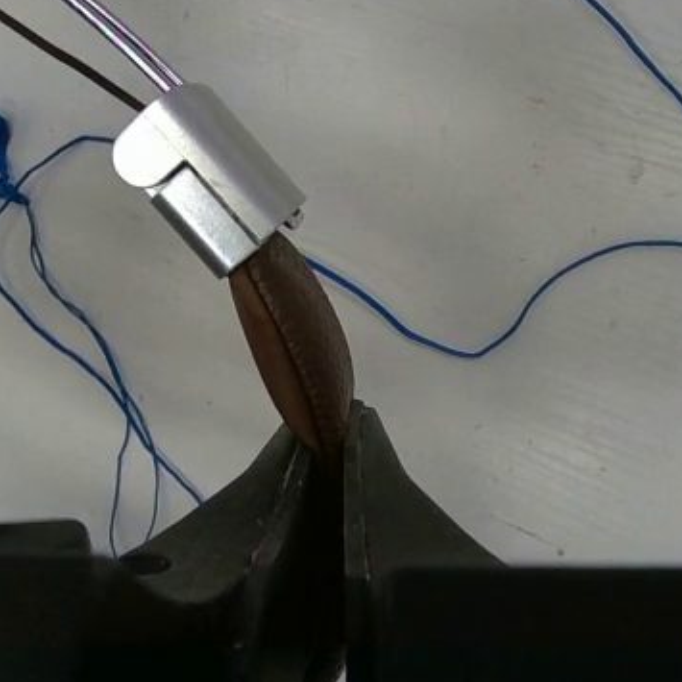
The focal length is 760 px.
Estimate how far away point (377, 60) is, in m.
0.266
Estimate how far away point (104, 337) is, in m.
0.332
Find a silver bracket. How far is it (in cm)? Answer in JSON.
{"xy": [210, 179], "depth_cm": 10.8}
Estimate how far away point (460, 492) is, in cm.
27.9
